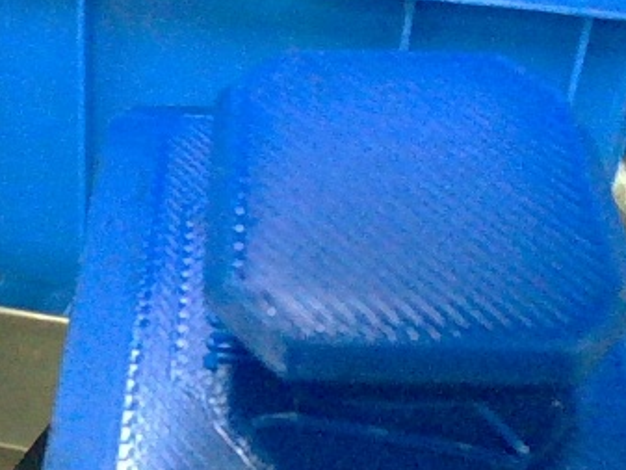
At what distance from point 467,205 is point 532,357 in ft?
0.050

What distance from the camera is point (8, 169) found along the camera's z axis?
337 millimetres

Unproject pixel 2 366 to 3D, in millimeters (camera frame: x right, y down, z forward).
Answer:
(-125, 53, 296)

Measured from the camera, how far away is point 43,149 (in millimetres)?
331

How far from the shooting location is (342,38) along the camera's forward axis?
0.980 ft

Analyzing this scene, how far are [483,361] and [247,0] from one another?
10.26 inches

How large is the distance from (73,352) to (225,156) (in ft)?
0.076

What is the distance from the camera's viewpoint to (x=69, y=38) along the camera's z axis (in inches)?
12.14

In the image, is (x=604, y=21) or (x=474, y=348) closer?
(x=474, y=348)

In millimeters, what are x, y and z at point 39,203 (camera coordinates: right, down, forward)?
(-127, -15, 342)

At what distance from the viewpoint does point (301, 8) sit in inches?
11.61

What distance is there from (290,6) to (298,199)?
245mm

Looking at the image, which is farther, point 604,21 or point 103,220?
point 604,21

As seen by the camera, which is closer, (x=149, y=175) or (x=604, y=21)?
(x=149, y=175)

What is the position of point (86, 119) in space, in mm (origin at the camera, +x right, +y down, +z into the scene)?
(-99, -51, 322)

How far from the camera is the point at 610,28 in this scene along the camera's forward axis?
0.977ft

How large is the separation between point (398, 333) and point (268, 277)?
11mm

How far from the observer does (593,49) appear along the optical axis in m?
0.301

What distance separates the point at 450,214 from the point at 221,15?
0.252 metres

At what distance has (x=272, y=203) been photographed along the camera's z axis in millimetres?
66

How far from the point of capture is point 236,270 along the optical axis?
61 millimetres
